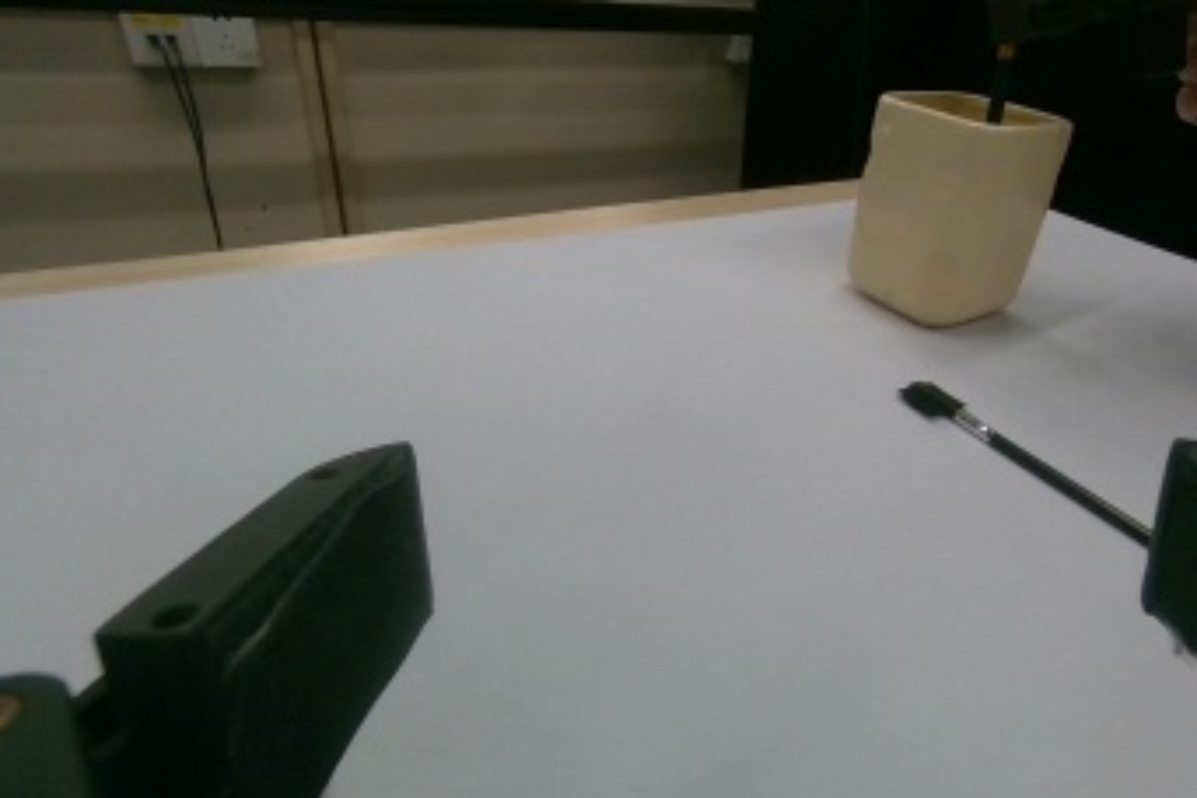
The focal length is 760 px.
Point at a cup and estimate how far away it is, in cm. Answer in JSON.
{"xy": [957, 211], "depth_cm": 38.5}
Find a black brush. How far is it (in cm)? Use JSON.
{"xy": [1016, 456], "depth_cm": 31.8}
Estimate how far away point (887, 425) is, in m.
0.334
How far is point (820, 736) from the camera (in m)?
0.199
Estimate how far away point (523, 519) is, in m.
0.257
